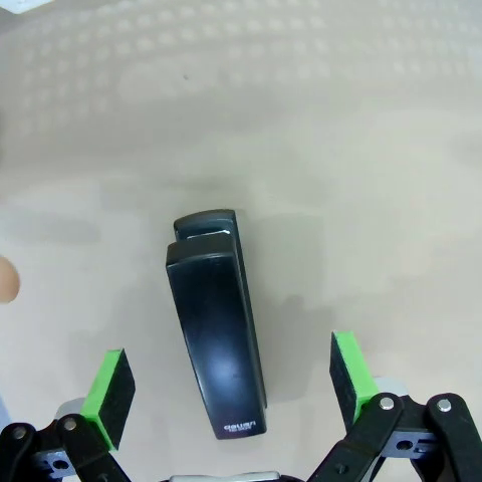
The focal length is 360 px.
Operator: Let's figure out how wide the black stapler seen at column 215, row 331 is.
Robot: 2.9 cm
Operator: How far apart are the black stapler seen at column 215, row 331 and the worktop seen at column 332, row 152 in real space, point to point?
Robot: 11.3 cm
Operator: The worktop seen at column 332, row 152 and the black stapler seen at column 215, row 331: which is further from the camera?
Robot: the worktop
